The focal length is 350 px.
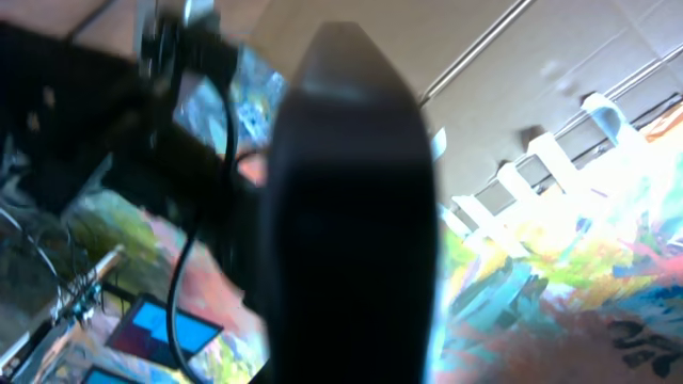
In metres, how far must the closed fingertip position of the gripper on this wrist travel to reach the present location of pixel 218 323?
1.69

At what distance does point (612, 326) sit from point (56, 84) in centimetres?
154.7

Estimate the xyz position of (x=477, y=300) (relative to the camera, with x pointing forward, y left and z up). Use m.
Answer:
(1.235, -0.483, -0.385)

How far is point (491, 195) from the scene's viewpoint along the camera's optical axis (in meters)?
0.99

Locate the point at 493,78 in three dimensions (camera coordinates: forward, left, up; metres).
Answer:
(0.809, -0.355, 0.269)

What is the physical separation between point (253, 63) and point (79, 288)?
1.03 metres

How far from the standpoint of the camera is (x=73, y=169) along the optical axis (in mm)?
175

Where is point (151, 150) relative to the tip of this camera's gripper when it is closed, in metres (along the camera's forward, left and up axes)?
(0.100, 0.108, 0.057)

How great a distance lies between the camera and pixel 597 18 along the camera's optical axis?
706 millimetres

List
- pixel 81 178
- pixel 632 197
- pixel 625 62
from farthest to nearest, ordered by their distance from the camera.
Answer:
pixel 632 197 → pixel 625 62 → pixel 81 178

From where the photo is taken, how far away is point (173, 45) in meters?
0.16

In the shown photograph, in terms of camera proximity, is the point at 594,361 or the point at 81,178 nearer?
the point at 81,178

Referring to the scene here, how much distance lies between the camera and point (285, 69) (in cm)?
89.5

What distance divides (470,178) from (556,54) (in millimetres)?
357

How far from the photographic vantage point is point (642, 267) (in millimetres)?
1013

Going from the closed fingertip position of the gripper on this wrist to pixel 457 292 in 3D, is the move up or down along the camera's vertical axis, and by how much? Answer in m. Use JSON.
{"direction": "down", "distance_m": 0.323}

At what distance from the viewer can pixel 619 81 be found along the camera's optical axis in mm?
760

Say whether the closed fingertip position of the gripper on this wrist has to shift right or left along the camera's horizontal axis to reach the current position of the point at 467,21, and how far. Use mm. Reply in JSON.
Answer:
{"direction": "right", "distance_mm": 276}

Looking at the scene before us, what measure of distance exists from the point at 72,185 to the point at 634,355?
1687 mm

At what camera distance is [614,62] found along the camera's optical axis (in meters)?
0.74

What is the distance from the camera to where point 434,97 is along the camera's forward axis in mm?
860

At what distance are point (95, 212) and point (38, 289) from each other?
321 mm

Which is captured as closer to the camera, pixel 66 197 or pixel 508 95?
pixel 66 197

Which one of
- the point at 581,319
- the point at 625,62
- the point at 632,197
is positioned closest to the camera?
the point at 625,62

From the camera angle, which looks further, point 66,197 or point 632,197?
point 632,197

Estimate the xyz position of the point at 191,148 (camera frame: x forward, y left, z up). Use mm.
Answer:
(210, 92, 27)

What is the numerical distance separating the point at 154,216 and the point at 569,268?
1214 millimetres
